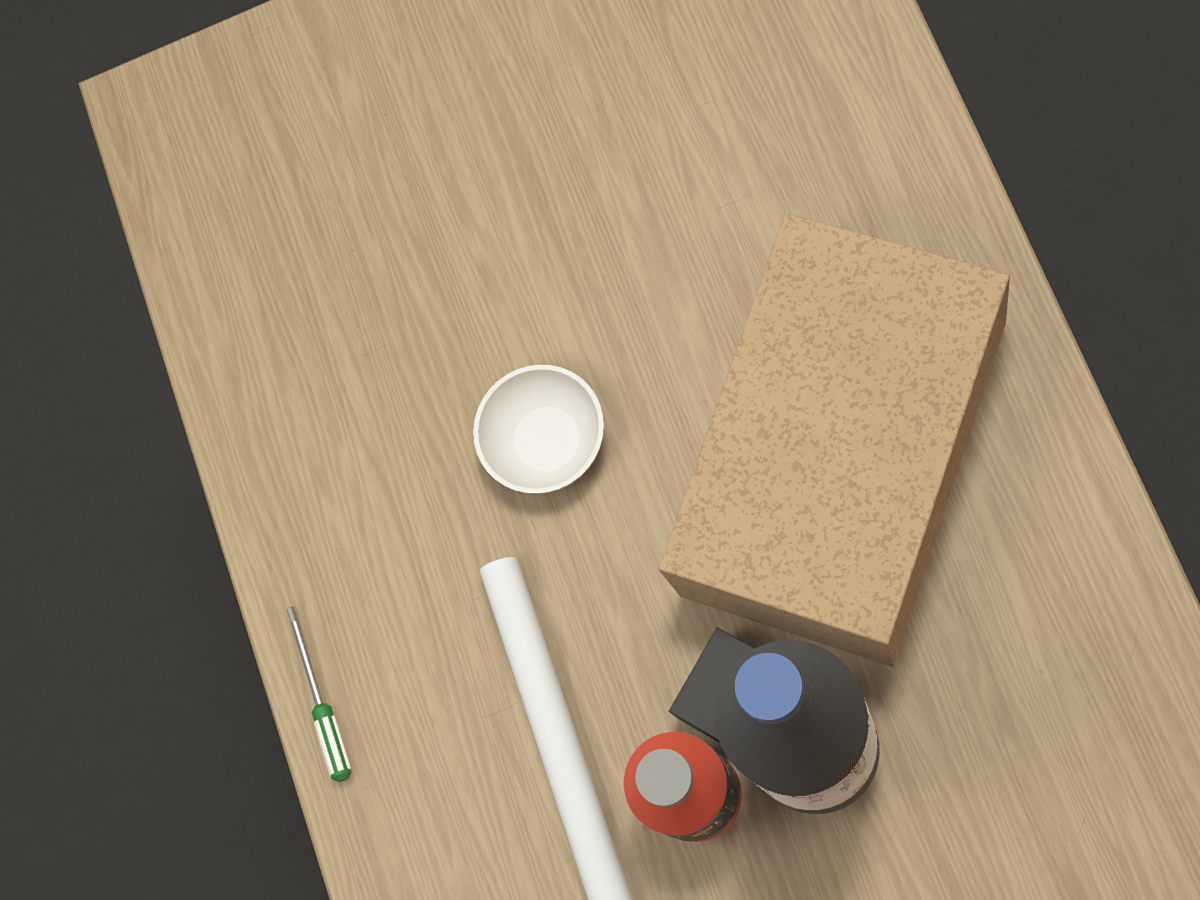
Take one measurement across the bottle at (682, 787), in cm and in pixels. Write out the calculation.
Real size ≈ 5.5 cm
Endpoints: (654, 830), (710, 746)
Size in the image = √((710 − 654)² + (830 − 746)²) = 101 px
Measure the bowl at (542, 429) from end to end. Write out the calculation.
Real size ≈ 8.1 cm
Endpoints: (474, 429), (602, 429)
Size in the image = 602 − 474 = 128 px
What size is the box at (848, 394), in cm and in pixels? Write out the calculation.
Real size ≈ 23.4 cm
Endpoints: (772, 626), (899, 244)
Size in the image = √((899 − 772)² + (626 − 244)²) = 403 px
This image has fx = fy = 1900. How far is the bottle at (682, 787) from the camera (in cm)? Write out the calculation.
Distance from the camera = focal length × real size ÷ size in the image = 1900 × 5.5 ÷ 101 = 103.5 cm
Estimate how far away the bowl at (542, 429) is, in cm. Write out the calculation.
Distance from the camera = focal length × real size ÷ size in the image = 1900 × 8.1 ÷ 128 = 120.2 cm
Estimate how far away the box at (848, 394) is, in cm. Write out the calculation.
Distance from the camera = focal length × real size ÷ size in the image = 1900 × 23.4 ÷ 403 = 110.3 cm
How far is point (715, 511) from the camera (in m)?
1.084
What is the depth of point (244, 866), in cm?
208.0
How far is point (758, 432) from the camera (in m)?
1.090
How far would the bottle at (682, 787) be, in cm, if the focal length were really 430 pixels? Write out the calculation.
Distance from the camera = focal length × real size ÷ size in the image = 430 × 5.5 ÷ 101 = 23.4 cm
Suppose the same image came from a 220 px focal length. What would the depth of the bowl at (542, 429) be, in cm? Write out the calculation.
Distance from the camera = focal length × real size ÷ size in the image = 220 × 8.1 ÷ 128 = 13.9 cm
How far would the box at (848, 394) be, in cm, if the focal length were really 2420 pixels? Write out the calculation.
Distance from the camera = focal length × real size ÷ size in the image = 2420 × 23.4 ÷ 403 = 140.5 cm
